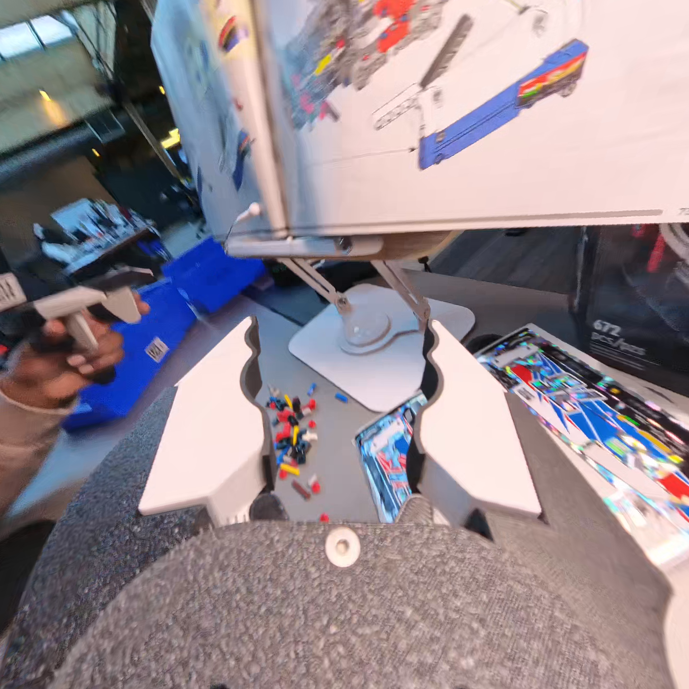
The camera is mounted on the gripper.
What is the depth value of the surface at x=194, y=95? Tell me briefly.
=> About 26.7 cm from the camera.
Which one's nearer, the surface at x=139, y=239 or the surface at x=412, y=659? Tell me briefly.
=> The surface at x=412, y=659, it seems.
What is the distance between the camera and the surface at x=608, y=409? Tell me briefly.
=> That's 19.1 cm.
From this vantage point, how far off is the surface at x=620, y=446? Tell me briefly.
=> I'd estimate 17.4 cm.
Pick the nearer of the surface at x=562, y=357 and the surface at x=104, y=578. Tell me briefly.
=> Looks like the surface at x=104, y=578.
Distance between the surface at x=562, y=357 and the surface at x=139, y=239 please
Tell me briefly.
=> Straight line: 324.6 cm.
